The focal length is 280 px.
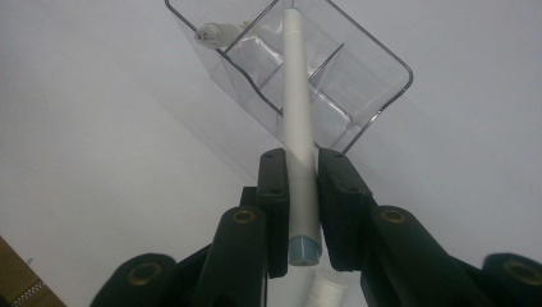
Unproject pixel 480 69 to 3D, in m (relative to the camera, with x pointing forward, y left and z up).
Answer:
(0.252, -0.191, 0.077)

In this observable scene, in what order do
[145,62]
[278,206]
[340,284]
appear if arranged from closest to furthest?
[278,206] → [340,284] → [145,62]

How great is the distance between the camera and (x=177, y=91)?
24.6cm

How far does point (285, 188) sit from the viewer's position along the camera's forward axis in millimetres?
75

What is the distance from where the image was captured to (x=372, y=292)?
6.5 centimetres

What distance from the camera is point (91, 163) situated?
23.8 cm

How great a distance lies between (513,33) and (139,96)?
347 millimetres

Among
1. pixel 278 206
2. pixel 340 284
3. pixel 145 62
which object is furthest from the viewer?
pixel 145 62

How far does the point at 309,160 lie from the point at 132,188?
197 mm

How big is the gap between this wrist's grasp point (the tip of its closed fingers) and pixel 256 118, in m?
0.129

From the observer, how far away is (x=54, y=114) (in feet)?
0.797

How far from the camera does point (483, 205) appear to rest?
0.238 m

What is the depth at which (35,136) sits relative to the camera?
24.0 centimetres

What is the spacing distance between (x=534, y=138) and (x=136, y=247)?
359 mm

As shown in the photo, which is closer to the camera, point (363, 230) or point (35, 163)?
point (363, 230)

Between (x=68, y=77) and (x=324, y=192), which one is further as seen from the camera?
(x=68, y=77)

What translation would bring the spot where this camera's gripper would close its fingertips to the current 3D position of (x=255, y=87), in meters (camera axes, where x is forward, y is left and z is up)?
(0.040, 0.017, 0.043)

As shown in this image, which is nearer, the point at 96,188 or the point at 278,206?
the point at 278,206

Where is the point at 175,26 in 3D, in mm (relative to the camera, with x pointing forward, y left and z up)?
(253, 87, 116)

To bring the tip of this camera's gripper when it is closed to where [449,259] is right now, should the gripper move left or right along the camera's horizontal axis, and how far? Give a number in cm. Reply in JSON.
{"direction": "right", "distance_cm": 2.6}

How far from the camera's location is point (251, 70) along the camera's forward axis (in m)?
0.250

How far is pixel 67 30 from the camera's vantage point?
0.252 metres

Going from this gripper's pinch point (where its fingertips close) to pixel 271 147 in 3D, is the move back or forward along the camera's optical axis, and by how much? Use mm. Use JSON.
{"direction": "forward", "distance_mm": 129}

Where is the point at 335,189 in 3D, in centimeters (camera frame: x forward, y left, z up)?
(7.4, -1.7, -1.0)

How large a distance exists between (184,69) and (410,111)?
8.09 inches

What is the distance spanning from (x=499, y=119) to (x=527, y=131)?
0.026 m

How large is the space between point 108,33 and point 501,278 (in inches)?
12.09
